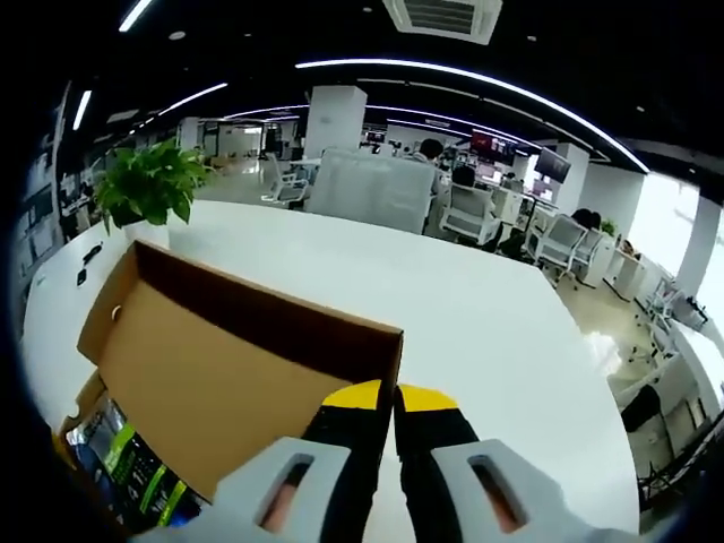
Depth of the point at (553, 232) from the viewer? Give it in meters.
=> 1.907 meters.
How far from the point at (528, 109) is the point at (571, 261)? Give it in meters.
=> 3.415 meters.
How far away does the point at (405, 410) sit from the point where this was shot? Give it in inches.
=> 3.3 inches.
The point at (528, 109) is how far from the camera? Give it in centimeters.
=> 312.1 centimeters.
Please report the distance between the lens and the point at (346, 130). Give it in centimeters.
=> 442.7 centimeters.
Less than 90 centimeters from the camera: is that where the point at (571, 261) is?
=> No.
